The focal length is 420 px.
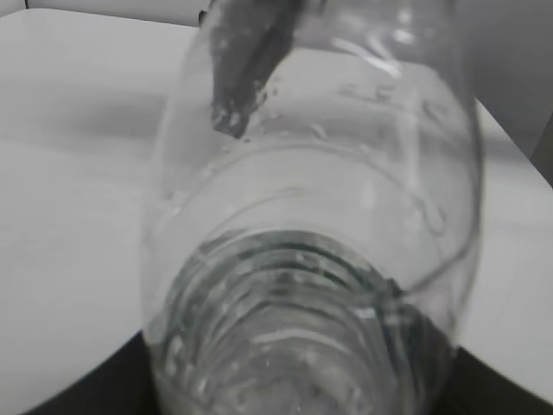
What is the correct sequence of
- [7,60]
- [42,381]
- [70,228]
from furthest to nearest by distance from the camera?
[7,60] → [70,228] → [42,381]

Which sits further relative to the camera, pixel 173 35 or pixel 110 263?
pixel 173 35

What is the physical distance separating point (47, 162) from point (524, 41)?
0.467 metres

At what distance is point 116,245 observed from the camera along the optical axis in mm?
220

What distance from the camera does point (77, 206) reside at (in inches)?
9.41

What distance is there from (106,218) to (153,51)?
9.96 inches

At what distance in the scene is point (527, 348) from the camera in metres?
0.189

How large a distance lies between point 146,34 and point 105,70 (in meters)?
0.104

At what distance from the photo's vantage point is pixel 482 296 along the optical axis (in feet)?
0.695

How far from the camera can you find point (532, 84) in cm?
48.3

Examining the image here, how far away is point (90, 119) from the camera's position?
0.313 m

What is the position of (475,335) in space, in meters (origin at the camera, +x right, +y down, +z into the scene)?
(0.089, 0.063, 0.193)

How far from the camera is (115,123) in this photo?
0.314 metres

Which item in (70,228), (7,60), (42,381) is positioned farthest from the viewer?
(7,60)

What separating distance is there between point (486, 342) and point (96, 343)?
0.167 metres

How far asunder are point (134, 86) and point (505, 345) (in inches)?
12.88

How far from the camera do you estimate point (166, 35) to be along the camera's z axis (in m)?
0.468

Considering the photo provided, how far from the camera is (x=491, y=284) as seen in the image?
8.63 inches

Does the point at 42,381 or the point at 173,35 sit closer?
the point at 42,381

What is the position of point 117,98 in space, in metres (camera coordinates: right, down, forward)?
(-0.130, -0.079, 0.345)

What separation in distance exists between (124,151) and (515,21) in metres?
0.409

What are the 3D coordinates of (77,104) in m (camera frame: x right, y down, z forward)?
(-0.155, -0.070, 0.327)

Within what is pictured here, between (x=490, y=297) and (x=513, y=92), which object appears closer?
(x=490, y=297)
